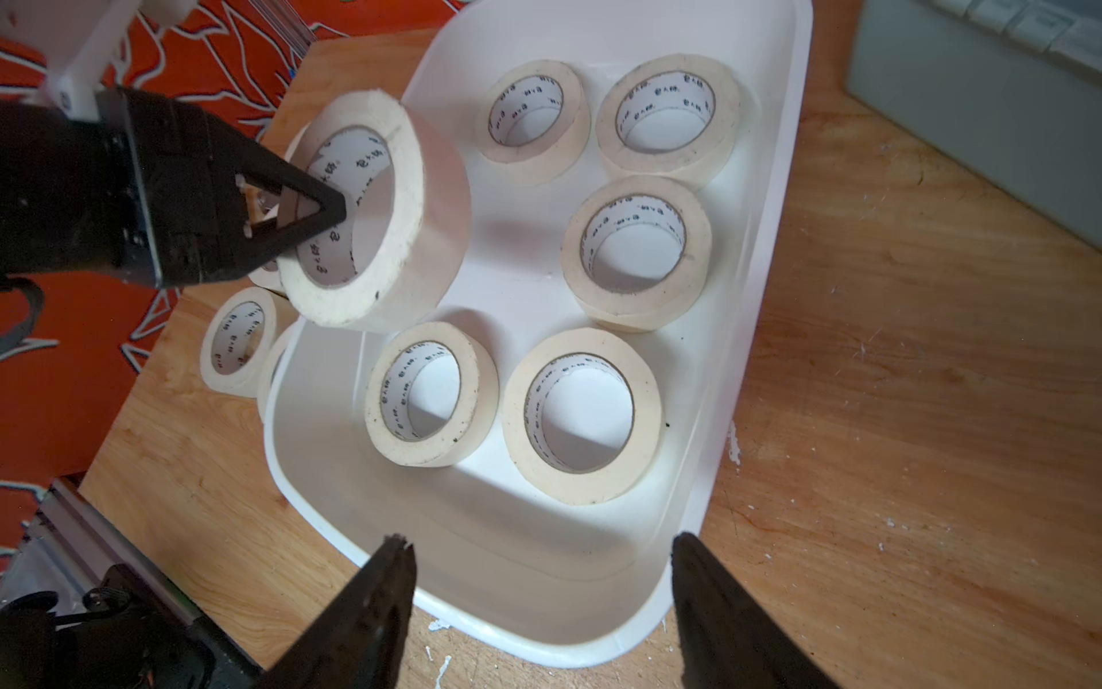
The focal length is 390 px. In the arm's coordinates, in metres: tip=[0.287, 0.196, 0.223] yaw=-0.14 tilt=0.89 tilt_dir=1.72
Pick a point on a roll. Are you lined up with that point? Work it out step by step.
Roll: at (429, 196)
Spot straight below the gripper: (634, 521)
Gap right in the image ≈ -0.069 m
Gap up in the image ≈ 0.142 m
Image right, in the arm's axes = (cos(yaw), sin(yaw)) = (cos(-0.14), sin(-0.14)) = (0.990, -0.140)
Image up, in the arm's axes = (-sin(yaw), cos(yaw)) = (0.140, 0.990)
Move = gap right × image right + gap up × image up = -0.069 × (0.990, -0.140) + 0.142 × (0.140, 0.990) = (-0.048, 0.150) m
New position = tip + move = (0.287, 0.196) + (-0.048, 0.150) = (0.239, 0.346) m
Length of the move = √((-0.048)² + 0.150²) = 0.157 m
Lined up (within 0.02 m)? 0.157 ≥ 0.02, so no
